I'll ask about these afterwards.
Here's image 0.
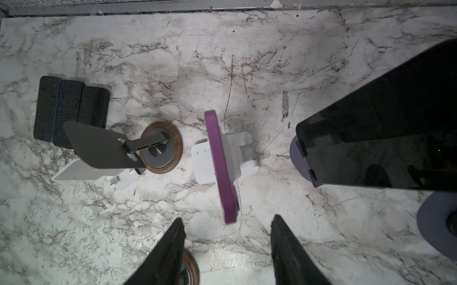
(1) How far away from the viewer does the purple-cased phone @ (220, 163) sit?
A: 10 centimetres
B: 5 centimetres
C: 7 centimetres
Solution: A
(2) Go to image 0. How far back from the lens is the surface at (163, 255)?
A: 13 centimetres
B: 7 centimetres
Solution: B
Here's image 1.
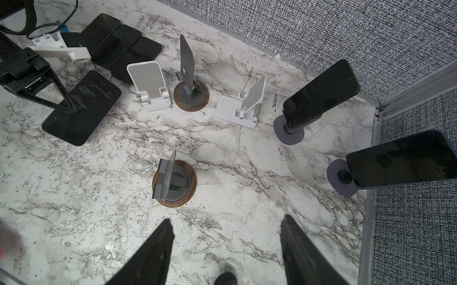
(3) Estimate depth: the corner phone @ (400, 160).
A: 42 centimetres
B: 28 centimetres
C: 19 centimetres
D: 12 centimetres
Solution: B
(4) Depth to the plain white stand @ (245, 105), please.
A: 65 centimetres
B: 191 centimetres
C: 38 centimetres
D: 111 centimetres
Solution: C
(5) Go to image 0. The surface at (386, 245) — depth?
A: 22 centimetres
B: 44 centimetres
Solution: A
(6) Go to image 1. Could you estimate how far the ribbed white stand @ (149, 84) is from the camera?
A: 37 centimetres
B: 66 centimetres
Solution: A
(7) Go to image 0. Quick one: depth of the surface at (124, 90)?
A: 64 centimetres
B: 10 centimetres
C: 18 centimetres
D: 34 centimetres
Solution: D
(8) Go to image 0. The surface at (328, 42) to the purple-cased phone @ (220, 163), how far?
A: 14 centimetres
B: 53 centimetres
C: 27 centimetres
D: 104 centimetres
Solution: C
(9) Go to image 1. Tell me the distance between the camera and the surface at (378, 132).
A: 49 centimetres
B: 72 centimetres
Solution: A
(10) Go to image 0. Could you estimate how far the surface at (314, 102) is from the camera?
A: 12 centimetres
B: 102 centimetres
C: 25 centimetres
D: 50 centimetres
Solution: C
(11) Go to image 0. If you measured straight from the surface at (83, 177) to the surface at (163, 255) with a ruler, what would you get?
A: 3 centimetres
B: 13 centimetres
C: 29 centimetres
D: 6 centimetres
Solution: C
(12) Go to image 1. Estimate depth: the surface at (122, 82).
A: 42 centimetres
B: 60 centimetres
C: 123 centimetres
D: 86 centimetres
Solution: A
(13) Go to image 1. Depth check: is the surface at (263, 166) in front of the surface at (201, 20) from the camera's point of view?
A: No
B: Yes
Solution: B
